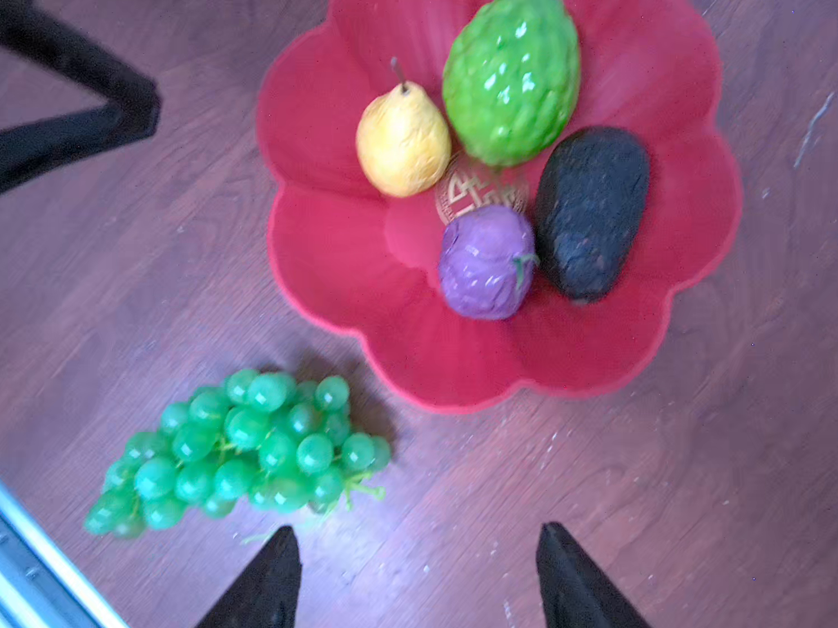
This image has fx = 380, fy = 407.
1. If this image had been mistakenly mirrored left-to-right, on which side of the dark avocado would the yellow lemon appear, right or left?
right
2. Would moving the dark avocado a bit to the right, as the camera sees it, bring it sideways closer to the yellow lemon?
no
